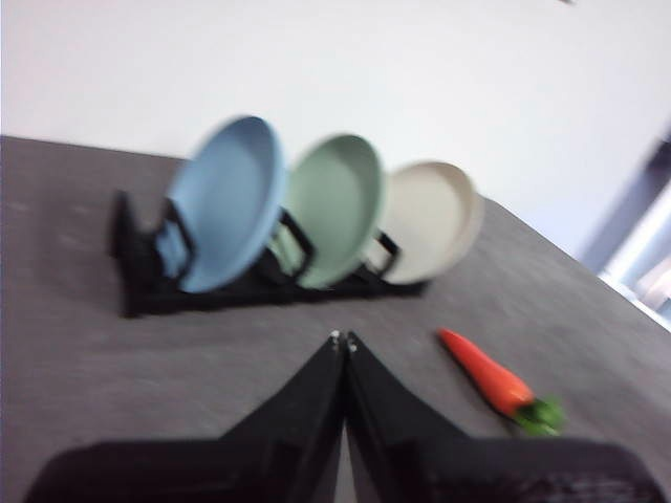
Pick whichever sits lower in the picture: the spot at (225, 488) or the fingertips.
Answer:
the spot at (225, 488)
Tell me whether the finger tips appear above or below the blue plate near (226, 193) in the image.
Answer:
below
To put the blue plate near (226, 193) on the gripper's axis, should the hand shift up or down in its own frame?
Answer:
down
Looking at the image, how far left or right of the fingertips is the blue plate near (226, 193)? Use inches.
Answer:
5.2 left
